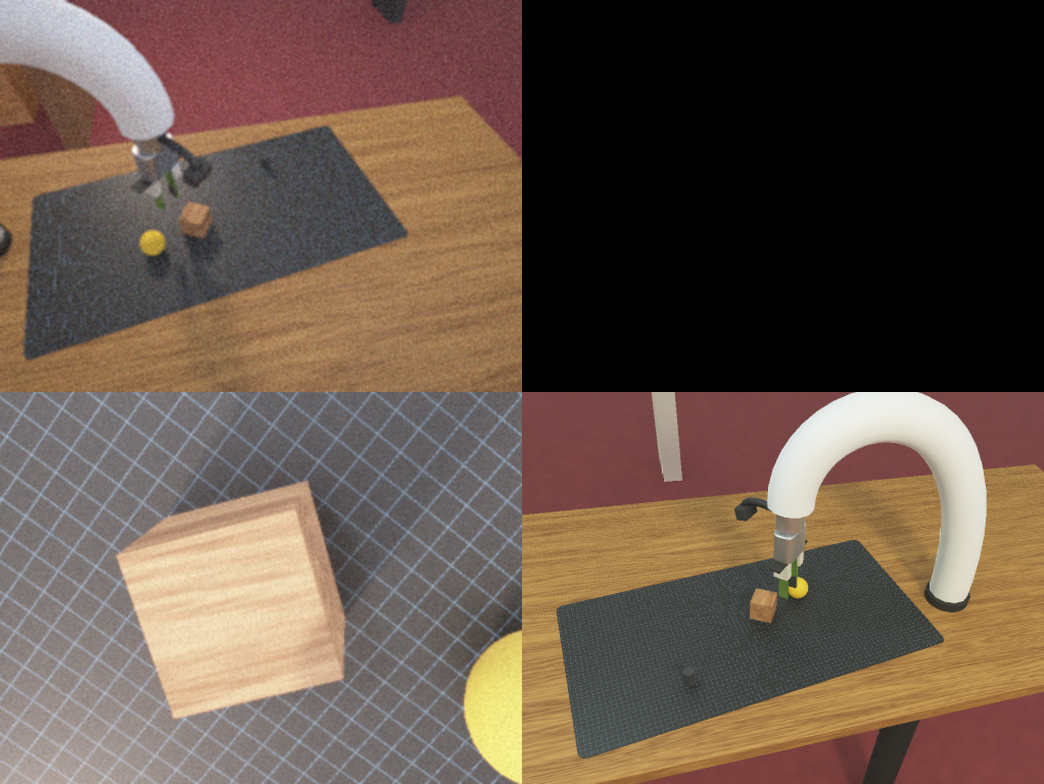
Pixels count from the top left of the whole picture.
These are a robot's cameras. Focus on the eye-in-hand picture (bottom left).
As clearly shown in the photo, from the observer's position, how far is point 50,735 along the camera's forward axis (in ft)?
0.740

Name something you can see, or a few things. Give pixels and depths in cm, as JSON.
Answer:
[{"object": "cube", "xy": [237, 600], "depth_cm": 15.8}]

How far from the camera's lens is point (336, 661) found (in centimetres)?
15.9

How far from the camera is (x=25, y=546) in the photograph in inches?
8.14

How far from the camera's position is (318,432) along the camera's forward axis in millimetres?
185

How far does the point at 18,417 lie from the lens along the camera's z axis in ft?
0.640

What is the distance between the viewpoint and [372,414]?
0.181 metres

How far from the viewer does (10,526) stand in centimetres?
20.5

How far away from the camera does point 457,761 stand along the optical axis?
0.690 feet
